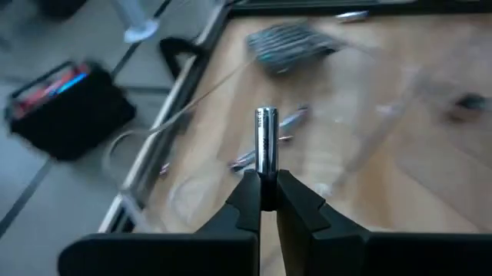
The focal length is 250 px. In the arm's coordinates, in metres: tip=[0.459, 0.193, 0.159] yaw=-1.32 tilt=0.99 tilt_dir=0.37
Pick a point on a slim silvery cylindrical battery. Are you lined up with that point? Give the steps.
Slim silvery cylindrical battery: pixel (265, 148)
Spot straight below the gripper: (270, 183)
Gap right in the picture ≈ 0.001 m
Gap up in the picture ≈ 0.006 m
Picture right, in the arm's axes = (cos(yaw), sin(yaw)) = (cos(-1.32), sin(-1.32)) = (0.248, -0.969)
Picture up, in the arm's axes = (-sin(yaw), cos(yaw)) = (0.969, 0.248)
Move = gap right * picture right + gap up * picture up = 0.001 * (0.248, -0.969) + 0.006 * (0.969, 0.248) = (0.006, 0.001) m
New position = tip + move = (0.459, 0.193) + (0.006, 0.001) = (0.465, 0.194) m
Distance to move = sqrt(0.006^2 + 0.001^2) = 0.006 m
Lined up (within 0.02 m)? 0.006 < 0.02, so yes
